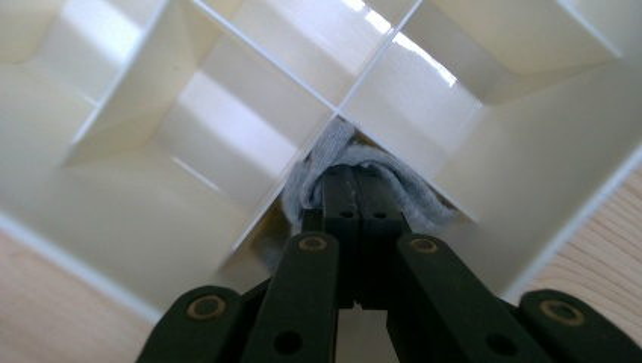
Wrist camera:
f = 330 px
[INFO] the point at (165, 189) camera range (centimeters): 12.9
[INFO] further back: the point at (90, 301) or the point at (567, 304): point at (90, 301)
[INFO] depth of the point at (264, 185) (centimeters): 15.0
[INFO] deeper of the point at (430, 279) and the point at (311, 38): point at (311, 38)
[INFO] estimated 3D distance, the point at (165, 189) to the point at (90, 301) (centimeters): 8.5
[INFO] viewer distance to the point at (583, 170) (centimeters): 8.3
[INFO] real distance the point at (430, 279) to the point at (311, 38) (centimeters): 11.3
